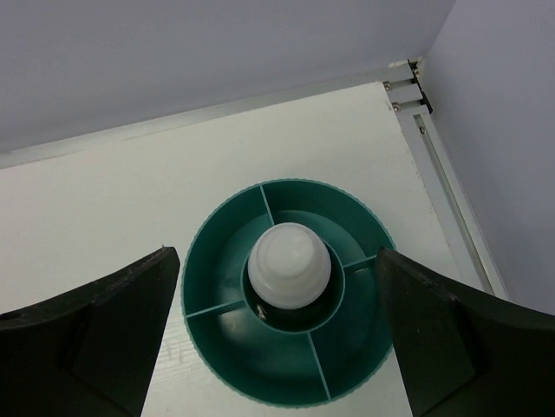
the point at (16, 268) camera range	328 millimetres
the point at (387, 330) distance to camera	235 millimetres
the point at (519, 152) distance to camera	298 millimetres
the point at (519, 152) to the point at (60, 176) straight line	445 millimetres
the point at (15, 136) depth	366 millimetres
